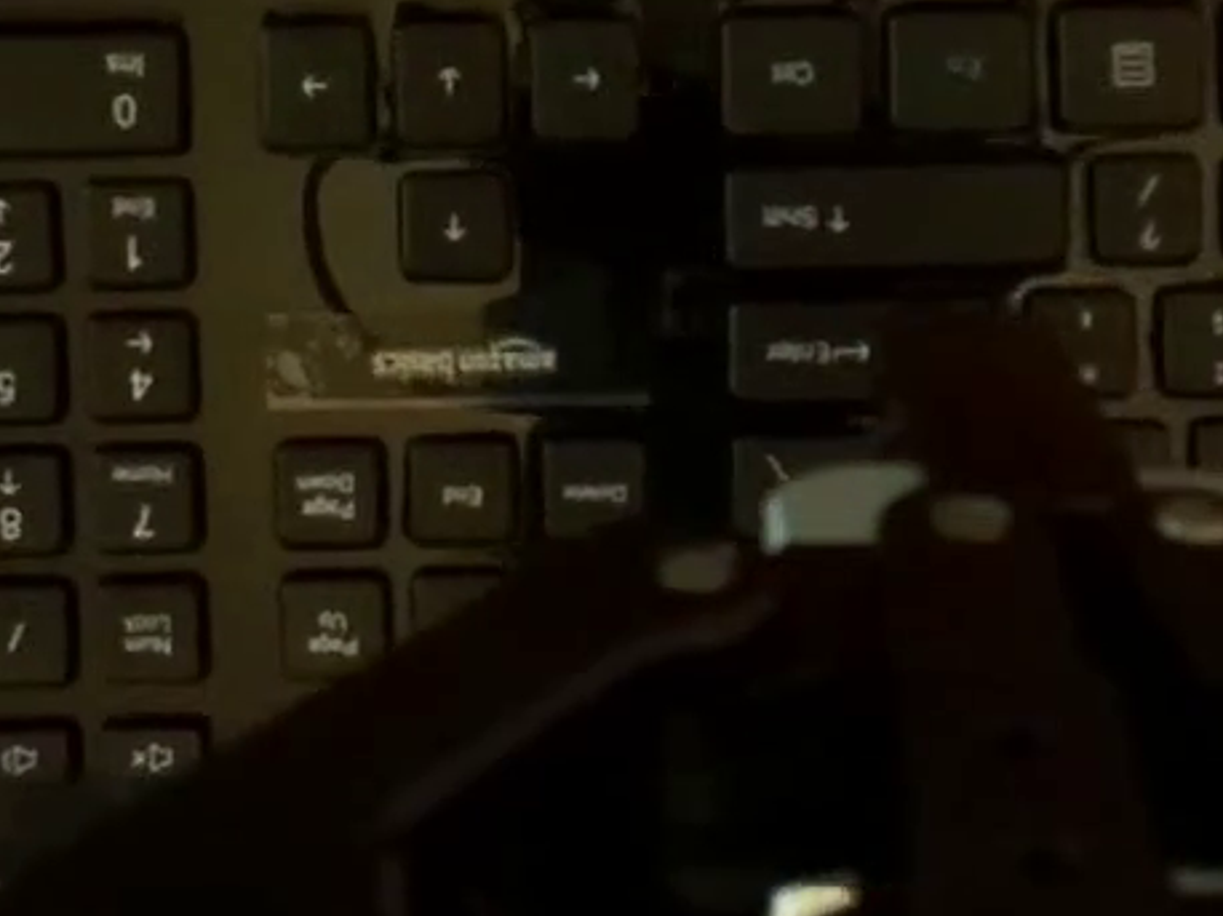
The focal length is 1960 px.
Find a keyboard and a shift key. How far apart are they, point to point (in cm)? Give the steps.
Keyboard: at (214, 273), depth ~ 28.0 cm
Shift key: at (914, 214), depth ~ 27.6 cm
Gap across the image ~ 10.0 cm
Depth gap = 28.0 - 27.6 = 0.4 cm
Distance = sqrt(gap across the image**2 + depth gap**2) = sqrt(10.0**2 + 0.4**2) = 10.0 cm
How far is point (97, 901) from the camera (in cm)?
9.1
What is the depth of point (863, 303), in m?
0.277
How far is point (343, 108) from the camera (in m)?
0.277
